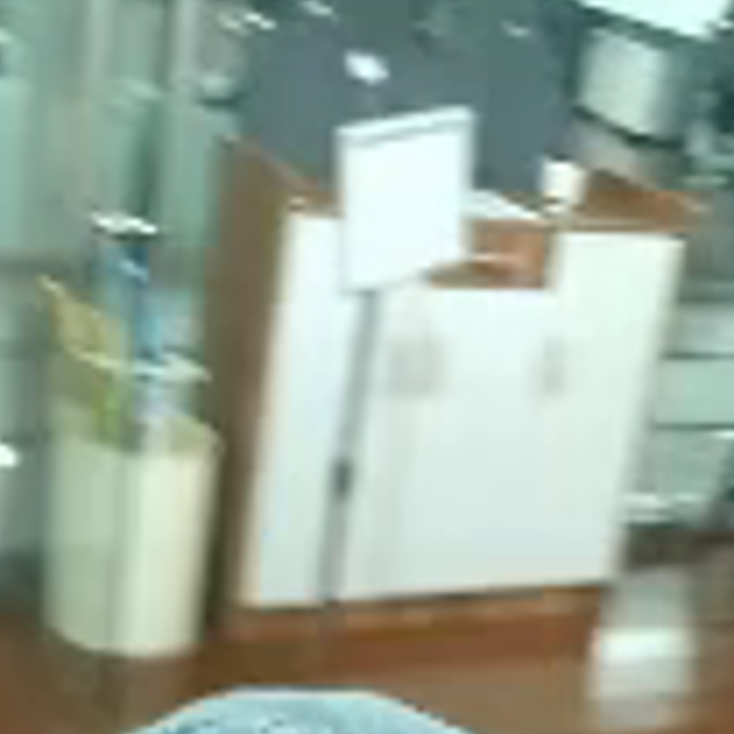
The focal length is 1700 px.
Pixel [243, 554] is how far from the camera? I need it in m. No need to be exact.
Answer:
Depth: 2.17 m.
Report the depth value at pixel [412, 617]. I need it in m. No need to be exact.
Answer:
Pixel [412, 617] sits about 2.39 m away.
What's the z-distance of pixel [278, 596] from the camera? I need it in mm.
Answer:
Roughly 2201 mm.
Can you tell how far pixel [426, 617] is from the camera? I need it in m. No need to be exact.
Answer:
It's 2.41 m away.
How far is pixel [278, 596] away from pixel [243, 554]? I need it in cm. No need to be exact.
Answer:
8 cm or so.
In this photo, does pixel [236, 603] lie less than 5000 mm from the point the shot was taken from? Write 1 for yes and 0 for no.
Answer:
1
